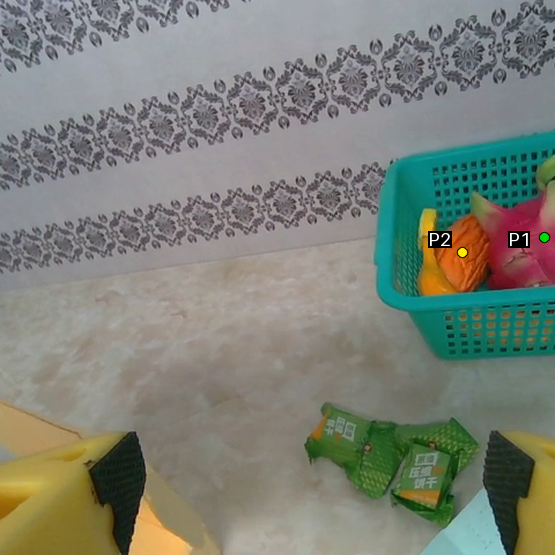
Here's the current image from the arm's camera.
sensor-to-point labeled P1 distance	375 mm
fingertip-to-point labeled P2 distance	380 mm
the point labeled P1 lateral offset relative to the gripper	Right 193 mm
